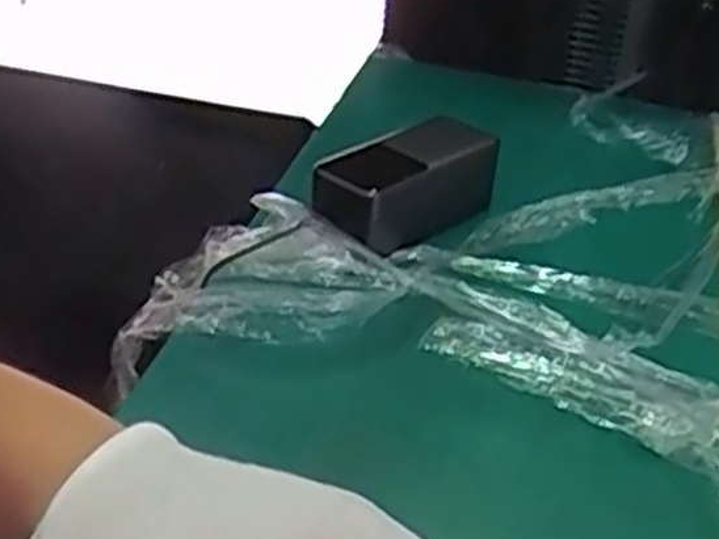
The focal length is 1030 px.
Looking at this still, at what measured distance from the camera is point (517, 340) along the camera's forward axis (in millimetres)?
570

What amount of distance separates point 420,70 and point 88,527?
759 mm

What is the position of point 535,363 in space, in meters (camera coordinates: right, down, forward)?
(0.094, 0.050, 0.553)

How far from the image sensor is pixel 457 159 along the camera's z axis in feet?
2.147

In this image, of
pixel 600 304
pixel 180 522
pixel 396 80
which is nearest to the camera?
pixel 180 522

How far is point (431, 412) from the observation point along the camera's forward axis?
1.801 ft

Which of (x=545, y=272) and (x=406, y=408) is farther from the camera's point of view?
(x=545, y=272)

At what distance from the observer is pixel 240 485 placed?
0.275 metres

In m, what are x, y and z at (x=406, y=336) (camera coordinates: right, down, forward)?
(0.026, 0.037, 0.572)

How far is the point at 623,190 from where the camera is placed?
2.355 ft

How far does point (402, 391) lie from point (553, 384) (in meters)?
0.079

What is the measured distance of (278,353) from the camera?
550mm

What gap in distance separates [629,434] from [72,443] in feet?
1.035

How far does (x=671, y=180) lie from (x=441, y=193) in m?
0.187

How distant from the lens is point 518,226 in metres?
0.685

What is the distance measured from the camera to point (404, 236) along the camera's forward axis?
26.03 inches

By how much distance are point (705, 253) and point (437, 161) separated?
18.8cm

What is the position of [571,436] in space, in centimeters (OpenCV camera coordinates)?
(10.7, 8.4, 52.3)

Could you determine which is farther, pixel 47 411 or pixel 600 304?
pixel 600 304

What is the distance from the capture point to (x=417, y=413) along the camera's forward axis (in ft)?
1.801

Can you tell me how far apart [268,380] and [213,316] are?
0.149ft

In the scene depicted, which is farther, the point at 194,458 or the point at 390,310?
the point at 390,310

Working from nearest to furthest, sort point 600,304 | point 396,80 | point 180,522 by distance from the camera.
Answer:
1. point 180,522
2. point 600,304
3. point 396,80
